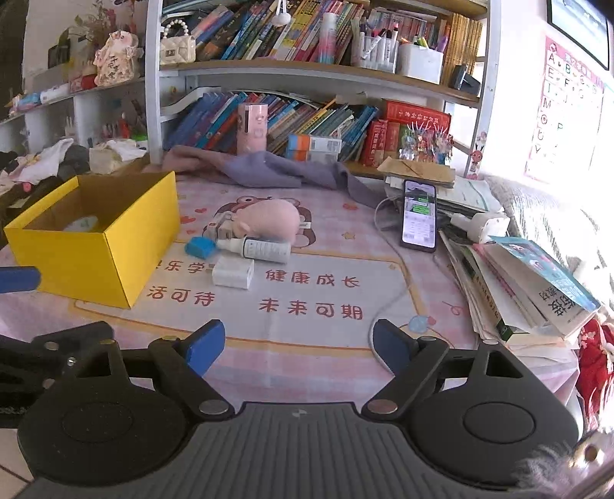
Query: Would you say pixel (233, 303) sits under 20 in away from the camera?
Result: Yes
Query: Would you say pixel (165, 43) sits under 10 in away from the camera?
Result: No
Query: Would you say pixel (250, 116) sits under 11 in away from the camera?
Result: No
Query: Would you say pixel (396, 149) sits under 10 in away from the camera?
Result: No
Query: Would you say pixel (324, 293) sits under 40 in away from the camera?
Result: Yes
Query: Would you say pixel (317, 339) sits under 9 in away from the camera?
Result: No
